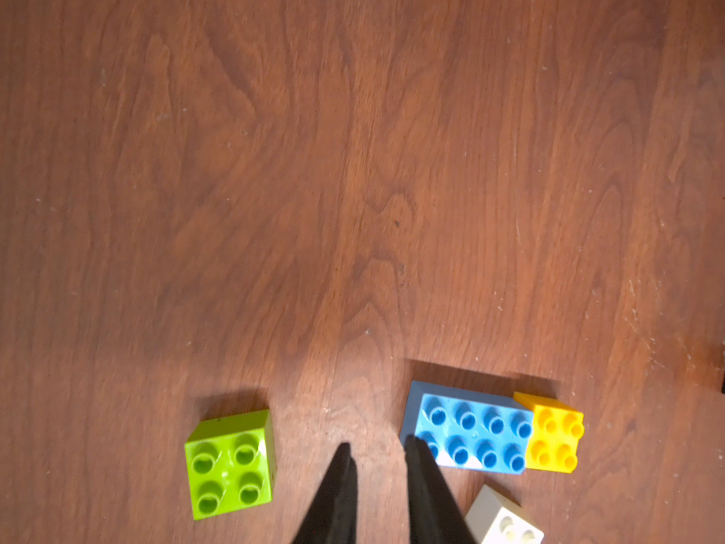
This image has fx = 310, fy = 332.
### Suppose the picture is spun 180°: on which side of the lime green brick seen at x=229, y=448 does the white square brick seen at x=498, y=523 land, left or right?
left

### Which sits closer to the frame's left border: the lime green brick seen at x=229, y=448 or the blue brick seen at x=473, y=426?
the lime green brick

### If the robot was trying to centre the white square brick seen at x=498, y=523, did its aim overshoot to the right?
no

